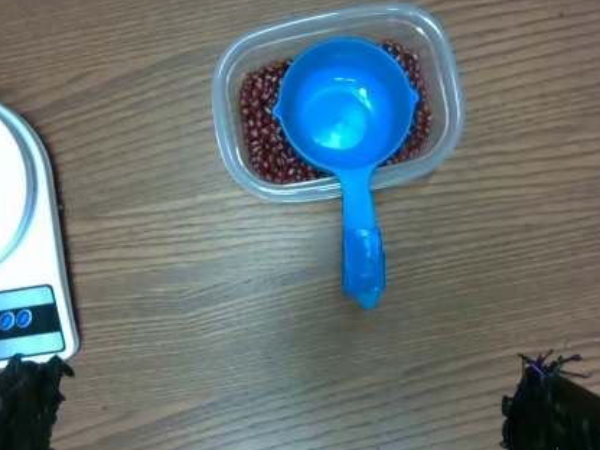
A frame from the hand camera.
the bowl seen at (395,20) in-plane fingertip correction (centimeters)	6.8 right, then 6.3 up
jaw alignment to the blue scoop seen at (346,97) (centimeters)	3.9 right, then 1.1 up
fingertips to the blue scoop seen at (346,97) along approach axis (centimeters)	27.5
fingers to the bowl seen at (395,20) forward along the gripper's pointing direction (centimeters)	26.3
